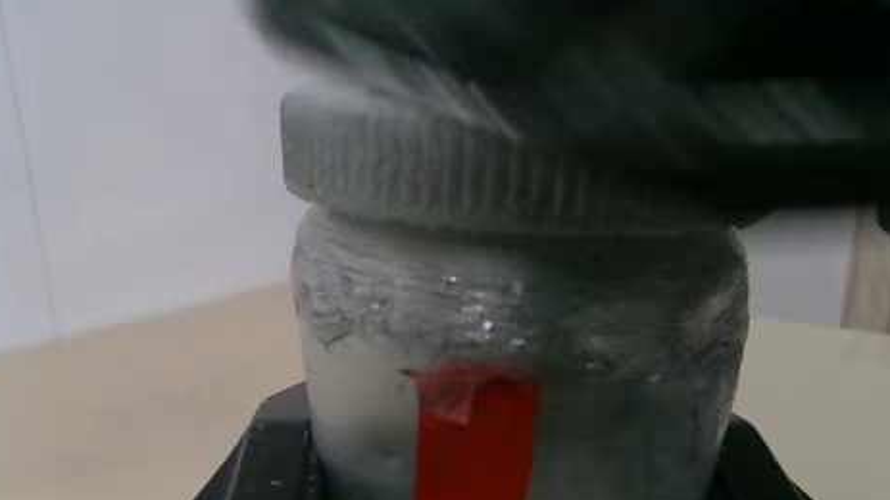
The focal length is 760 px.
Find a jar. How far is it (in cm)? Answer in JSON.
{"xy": [521, 325], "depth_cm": 5.7}
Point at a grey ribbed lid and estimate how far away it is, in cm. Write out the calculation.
Pixel: (368, 156)
Endpoints: (282, 130), (629, 232)
Apparent size = sqrt((629 - 282)^2 + (232 - 130)^2) = 362 px
Real size: about 2.9 cm
Depth = focal length * real size / apparent size = 760 * 2.9 / 362 = 6.1 cm
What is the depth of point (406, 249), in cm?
5.9
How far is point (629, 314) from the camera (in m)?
0.057
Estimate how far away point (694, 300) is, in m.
0.059
